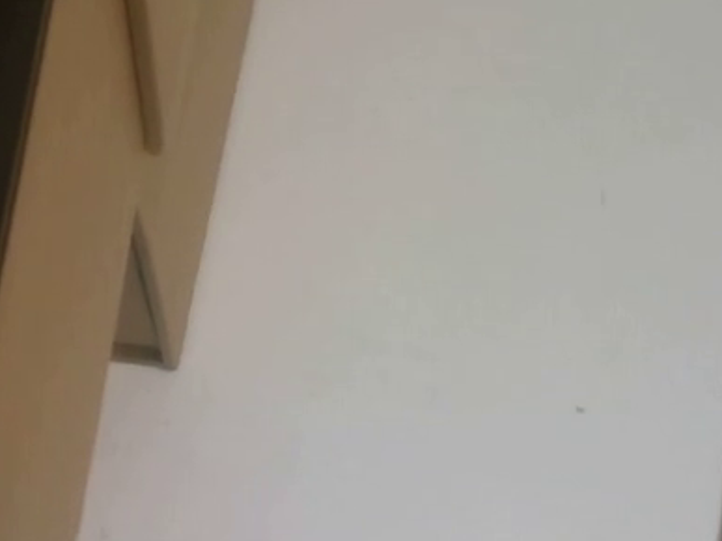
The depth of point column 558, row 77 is 0.542 m.
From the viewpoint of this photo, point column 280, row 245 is 0.489 m away.
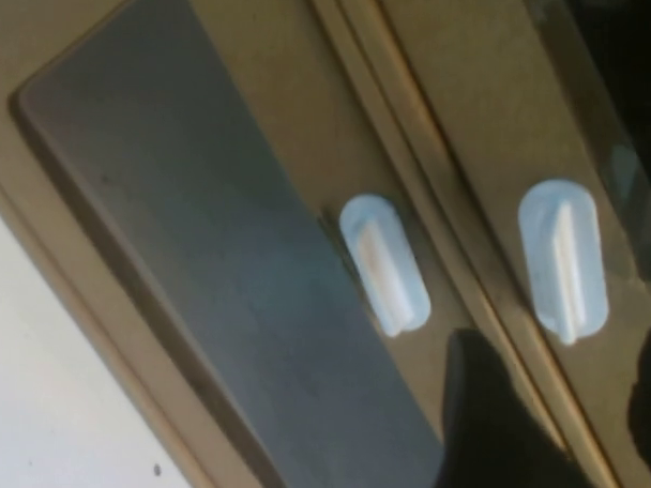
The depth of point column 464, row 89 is 0.141 m.
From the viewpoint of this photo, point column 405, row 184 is 0.156 m away.
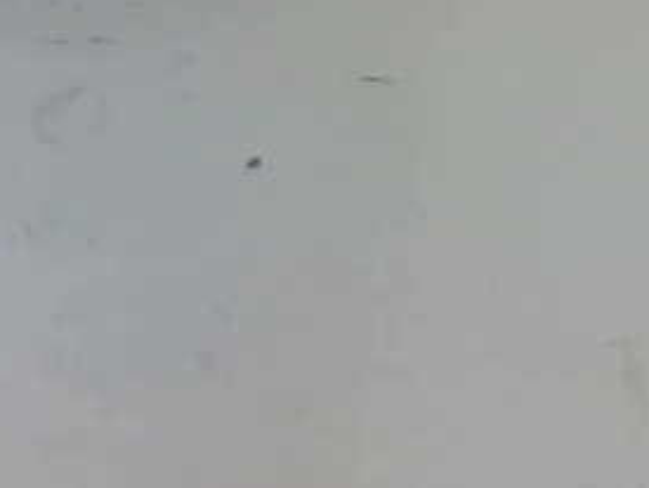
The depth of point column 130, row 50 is 0.397 m.
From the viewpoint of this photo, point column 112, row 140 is 0.367 m away.
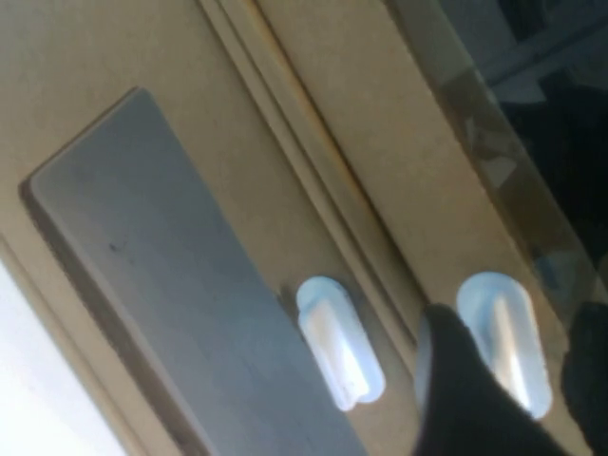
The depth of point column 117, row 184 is 0.178 m.
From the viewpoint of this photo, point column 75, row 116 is 0.173 m away.
